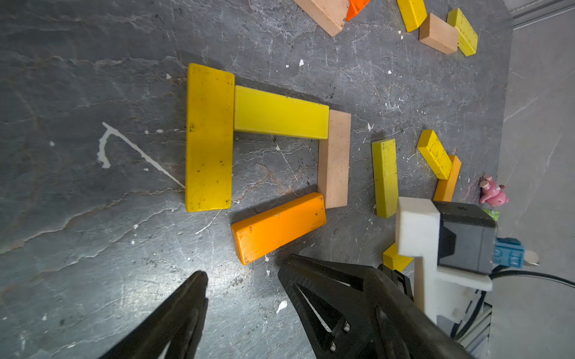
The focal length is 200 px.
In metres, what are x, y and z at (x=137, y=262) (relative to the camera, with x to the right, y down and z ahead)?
(-0.097, 0.056, 0.130)

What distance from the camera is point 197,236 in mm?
147

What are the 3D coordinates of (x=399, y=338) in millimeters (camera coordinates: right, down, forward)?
(37, 51, 65)

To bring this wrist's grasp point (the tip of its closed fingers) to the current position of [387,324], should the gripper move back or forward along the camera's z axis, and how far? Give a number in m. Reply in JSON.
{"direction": "back", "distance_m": 0.020}

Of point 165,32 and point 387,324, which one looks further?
point 165,32

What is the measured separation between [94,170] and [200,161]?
0.058 m

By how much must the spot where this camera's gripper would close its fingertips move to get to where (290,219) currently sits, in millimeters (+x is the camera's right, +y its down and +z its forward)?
(3, -12, 77)

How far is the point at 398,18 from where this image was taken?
0.254m

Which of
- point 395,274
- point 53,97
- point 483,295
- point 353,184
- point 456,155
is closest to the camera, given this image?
point 53,97

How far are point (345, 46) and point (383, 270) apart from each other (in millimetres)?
204

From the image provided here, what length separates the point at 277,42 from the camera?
17.0 centimetres

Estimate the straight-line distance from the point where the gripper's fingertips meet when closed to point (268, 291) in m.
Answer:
0.102

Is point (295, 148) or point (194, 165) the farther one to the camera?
point (295, 148)

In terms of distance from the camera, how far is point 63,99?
10.9cm

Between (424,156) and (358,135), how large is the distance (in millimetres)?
149

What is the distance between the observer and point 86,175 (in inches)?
4.53

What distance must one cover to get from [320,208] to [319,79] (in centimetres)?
11.8

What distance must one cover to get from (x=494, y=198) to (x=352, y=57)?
46.9cm

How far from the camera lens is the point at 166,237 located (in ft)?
0.452

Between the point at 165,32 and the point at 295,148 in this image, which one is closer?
the point at 165,32

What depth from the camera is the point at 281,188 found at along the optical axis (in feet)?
0.596

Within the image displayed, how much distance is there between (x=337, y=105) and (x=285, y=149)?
7.6 centimetres

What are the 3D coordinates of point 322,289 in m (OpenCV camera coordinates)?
(0.026, 0.078, 0.142)

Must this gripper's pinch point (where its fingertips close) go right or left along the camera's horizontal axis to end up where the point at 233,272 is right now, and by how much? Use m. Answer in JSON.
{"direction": "left", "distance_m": 0.043}

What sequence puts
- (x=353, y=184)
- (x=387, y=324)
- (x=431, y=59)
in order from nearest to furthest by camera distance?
1. (x=387, y=324)
2. (x=353, y=184)
3. (x=431, y=59)

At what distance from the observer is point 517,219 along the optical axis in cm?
51.9

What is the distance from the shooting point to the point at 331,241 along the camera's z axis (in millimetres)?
219
